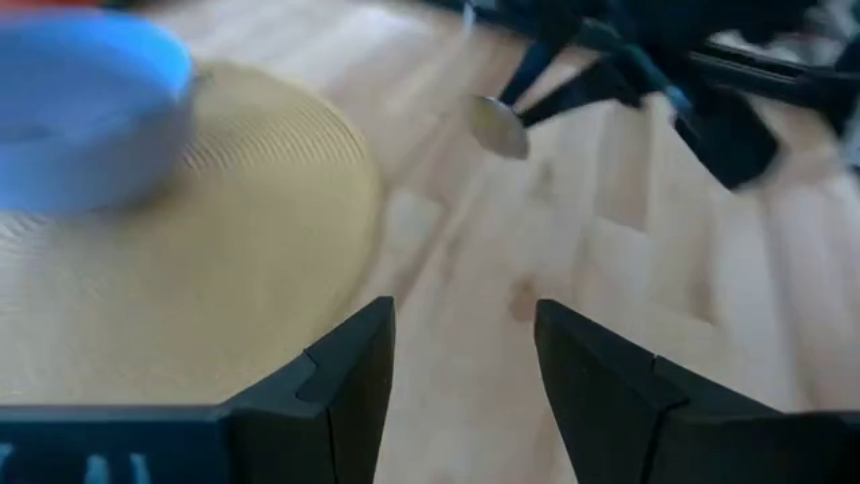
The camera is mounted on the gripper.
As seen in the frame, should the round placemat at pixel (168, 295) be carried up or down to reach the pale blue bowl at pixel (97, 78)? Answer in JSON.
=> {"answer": "up"}
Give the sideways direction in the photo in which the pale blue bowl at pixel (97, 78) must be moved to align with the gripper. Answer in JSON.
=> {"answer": "right"}
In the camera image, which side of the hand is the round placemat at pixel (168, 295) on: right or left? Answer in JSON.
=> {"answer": "left"}
